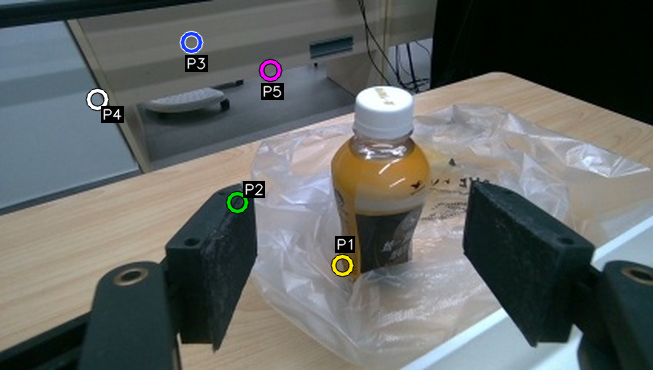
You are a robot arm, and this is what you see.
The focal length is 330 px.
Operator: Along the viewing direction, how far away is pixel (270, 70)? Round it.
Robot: Roughly 1.39 m from the viewpoint.
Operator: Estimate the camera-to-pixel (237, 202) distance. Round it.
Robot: Roughly 0.09 m from the viewpoint.
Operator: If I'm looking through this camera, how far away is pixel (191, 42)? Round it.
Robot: Estimated at 1.20 m.
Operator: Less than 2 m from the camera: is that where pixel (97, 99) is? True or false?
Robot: True.
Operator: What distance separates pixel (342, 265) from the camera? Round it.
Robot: About 0.23 m from the camera.
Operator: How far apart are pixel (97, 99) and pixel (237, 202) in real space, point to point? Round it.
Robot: Roughly 1.34 m in a straight line.
